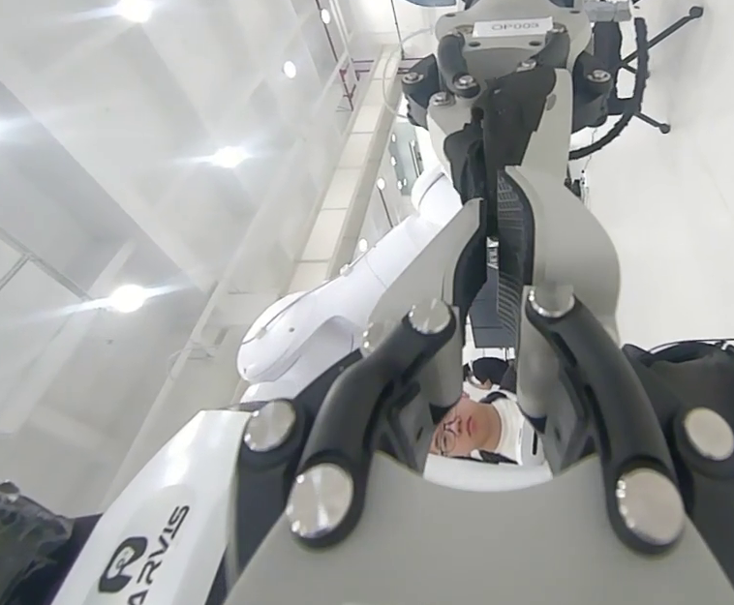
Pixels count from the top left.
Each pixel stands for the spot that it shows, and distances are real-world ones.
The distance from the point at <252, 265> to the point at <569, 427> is 5.4 m.
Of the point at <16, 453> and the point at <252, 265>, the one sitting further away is the point at <252, 265>.
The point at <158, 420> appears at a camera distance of 5.0 m.
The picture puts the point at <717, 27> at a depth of 1.3 m.
